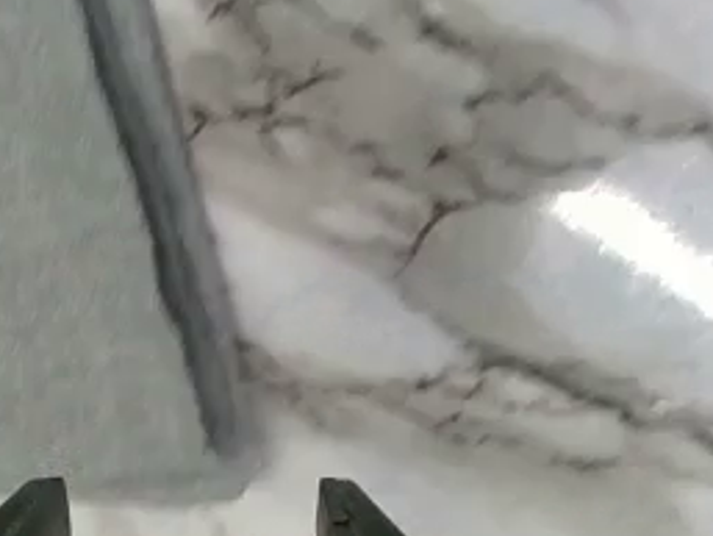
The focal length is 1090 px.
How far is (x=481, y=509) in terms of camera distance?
20.7cm

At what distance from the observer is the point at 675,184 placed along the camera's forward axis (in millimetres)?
169

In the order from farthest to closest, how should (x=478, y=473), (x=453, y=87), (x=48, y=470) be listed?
(x=48, y=470)
(x=478, y=473)
(x=453, y=87)

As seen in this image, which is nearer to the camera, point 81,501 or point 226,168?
point 226,168

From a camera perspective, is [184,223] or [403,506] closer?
[184,223]

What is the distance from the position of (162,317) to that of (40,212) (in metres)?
0.03

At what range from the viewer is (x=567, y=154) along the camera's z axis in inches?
6.68

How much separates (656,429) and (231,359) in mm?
75

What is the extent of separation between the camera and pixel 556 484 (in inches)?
7.92

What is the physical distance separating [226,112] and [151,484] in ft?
0.28

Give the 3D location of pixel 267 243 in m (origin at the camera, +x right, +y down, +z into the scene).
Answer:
(-0.015, -0.004, 0.186)

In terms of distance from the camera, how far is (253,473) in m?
0.21

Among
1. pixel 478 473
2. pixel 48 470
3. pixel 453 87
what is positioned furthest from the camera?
pixel 48 470

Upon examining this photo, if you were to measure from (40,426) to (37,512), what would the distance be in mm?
96

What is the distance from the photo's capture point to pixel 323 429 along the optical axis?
0.20m

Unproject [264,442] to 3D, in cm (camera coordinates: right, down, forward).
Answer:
(-1.8, 3.4, 20.9)

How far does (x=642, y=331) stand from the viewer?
0.598 feet

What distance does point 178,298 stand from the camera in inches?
7.69

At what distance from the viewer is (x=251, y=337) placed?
19.7 centimetres

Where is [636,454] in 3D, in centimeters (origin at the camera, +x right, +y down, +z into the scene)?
(4.8, 3.3, 19.4)

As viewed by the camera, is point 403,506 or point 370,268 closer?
point 370,268

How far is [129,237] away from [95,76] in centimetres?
2.9

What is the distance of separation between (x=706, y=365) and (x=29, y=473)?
5.35 inches
